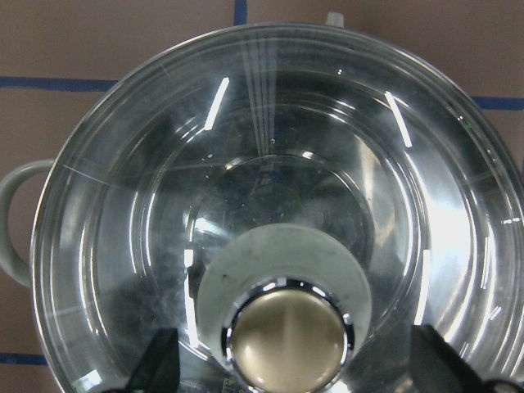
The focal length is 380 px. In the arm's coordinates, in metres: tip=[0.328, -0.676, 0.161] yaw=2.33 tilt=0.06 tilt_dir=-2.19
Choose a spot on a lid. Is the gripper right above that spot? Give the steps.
Lid: pixel (304, 159)
Spot straight below the gripper: (291, 333)
Error right in the picture ≈ 0.016 m
Error up in the picture ≈ 0.078 m
Picture right, in the arm's axes = (cos(yaw), sin(yaw)) = (cos(2.33), sin(2.33)) = (-0.688, 0.725)
Picture up, in the arm's axes = (-sin(yaw), cos(yaw)) = (-0.725, -0.688)
Move = error right · picture right + error up · picture up = 0.016 · (-0.688, 0.725) + 0.078 · (-0.725, -0.688) = (-0.068, -0.042) m
Target = tip + move = (0.328, -0.676) + (-0.068, -0.042) = (0.260, -0.718) m
Length of the move = √((-0.068)² + (-0.042)²) = 0.080 m
Lined up (within 0.02 m)? 0.080 ≥ 0.02, so no
